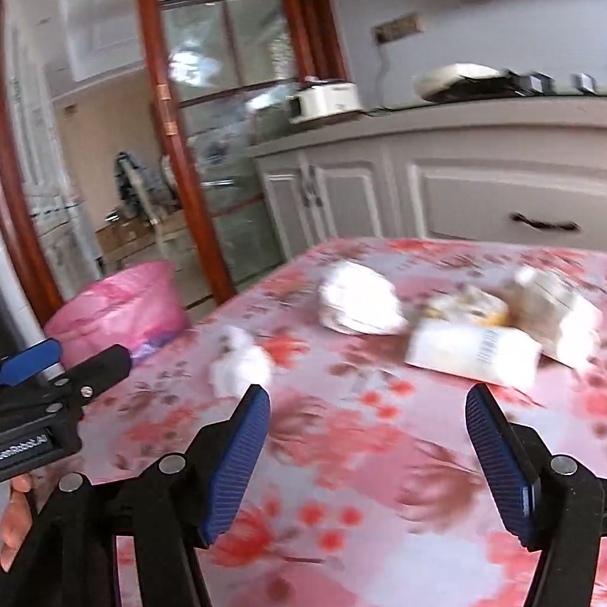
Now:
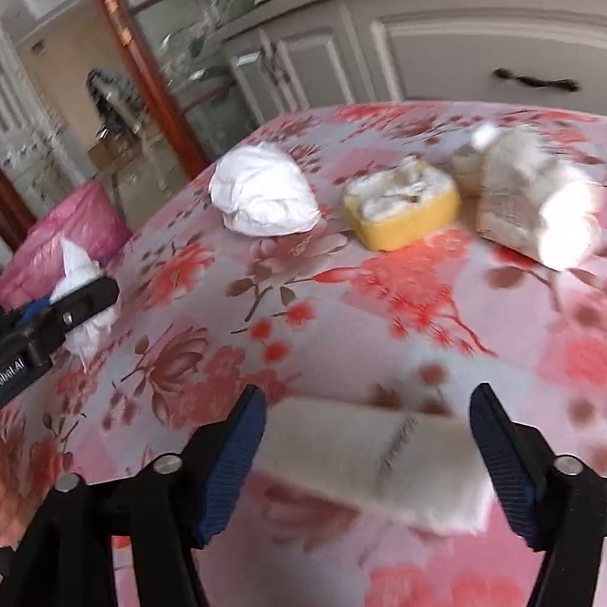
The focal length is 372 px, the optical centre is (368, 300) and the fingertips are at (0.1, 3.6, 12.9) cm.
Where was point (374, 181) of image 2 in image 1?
[448, 301]
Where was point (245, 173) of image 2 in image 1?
[352, 282]
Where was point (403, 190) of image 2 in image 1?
[473, 308]
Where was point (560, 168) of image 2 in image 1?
[574, 298]
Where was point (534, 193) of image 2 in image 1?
[556, 314]
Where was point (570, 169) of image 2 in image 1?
[580, 298]
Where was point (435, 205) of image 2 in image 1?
[496, 318]
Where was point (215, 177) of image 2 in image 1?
[329, 281]
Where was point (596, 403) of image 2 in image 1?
out of view
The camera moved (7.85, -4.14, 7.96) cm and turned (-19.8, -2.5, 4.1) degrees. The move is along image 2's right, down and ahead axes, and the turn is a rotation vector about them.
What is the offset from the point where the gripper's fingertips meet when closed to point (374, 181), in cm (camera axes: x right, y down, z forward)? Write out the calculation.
Match in image 1: (448, 301)
Lens distortion: small
With the camera's turn undone = (448, 301) rotated by (19.8, 2.5, -4.1) degrees = (466, 160)
Parallax in x = 466 - 374 = 92 px
Pixels from centre = 466 - 368 = 98 px
Depth = (focal length · move right - pixels from centre · move ahead) / parallax = (372 · 7.85 - 98 · 7.96) / 92 = (2920.2 - 780.08) / 92 = 2140.12 / 92 = 23.3 cm
Right of the camera ≈ 0.4 cm
Down from the camera ≈ -7.8 cm
From the fingertips = (right, down, depth) - fingertips = (0.4, -7.8, 23.3) - (0.1, 3.6, 12.9) = (0.3, -11.4, 10.4) cm
Would closing now pinch that exact spot? no
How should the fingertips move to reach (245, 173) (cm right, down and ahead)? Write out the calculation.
Match in image 1: (352, 282)
Lens distortion: too large to triangulate
Estimated depth ≈ 21.9 cm
Right of the camera ≈ -7.9 cm
Down from the camera ≈ -8.1 cm
From the fingertips = (right, down, depth) - fingertips = (-7.9, -8.1, 21.9) - (0.1, 3.6, 12.9) = (-8.0, -11.7, 9.0) cm
Would closing now pinch that exact spot? no
